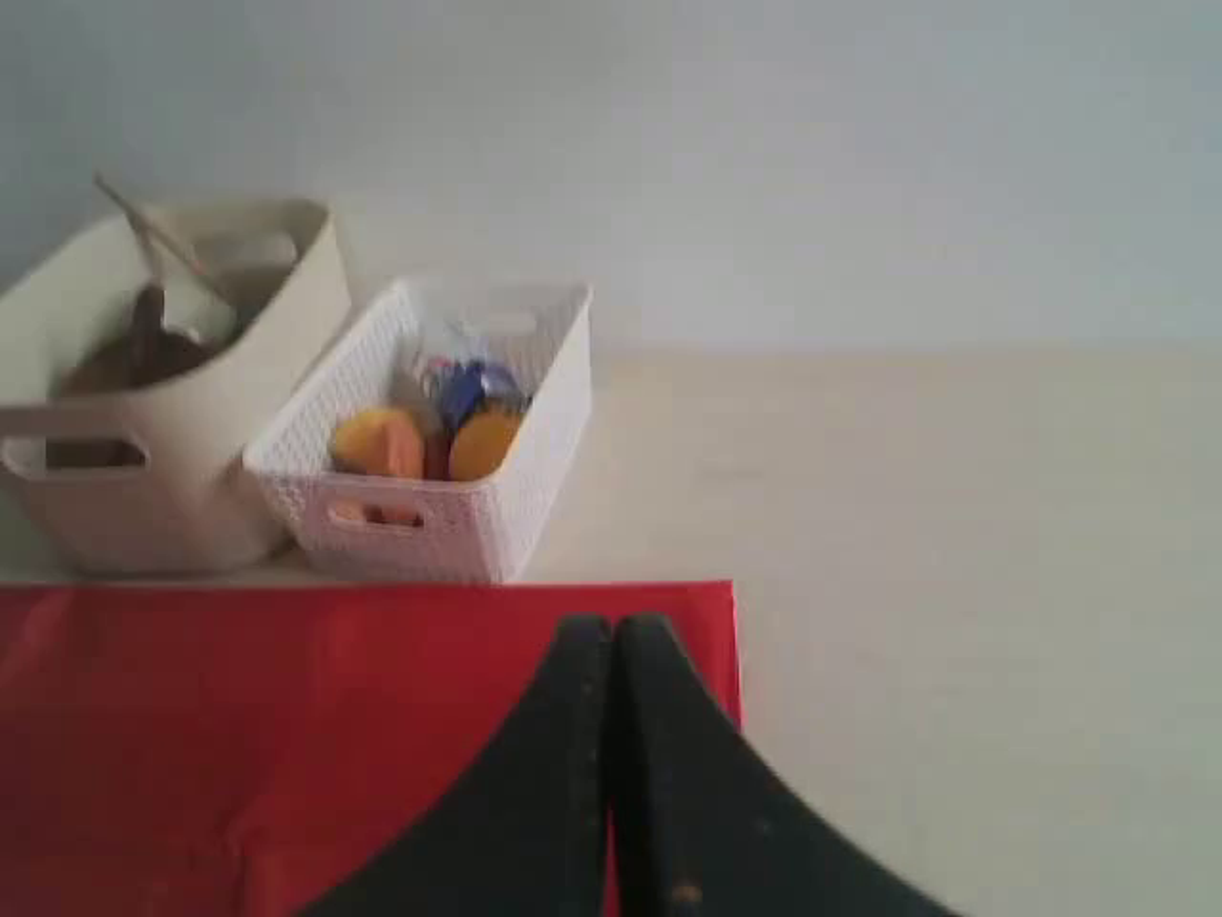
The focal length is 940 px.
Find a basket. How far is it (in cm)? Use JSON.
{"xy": [478, 530], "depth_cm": 48.4}
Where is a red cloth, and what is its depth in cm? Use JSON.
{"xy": [214, 749], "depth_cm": 44.5}
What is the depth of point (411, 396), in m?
0.623
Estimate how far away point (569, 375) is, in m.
0.584
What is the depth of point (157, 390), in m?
0.470
